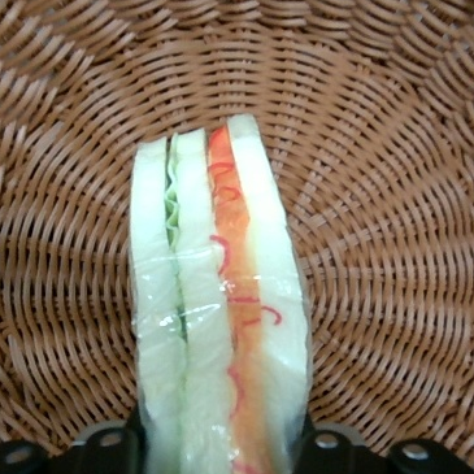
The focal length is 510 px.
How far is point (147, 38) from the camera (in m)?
0.210
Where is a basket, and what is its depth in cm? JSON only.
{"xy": [469, 181], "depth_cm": 22.1}
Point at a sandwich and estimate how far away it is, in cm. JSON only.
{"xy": [222, 298], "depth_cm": 14.3}
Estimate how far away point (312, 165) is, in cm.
21.3
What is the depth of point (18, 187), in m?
0.213
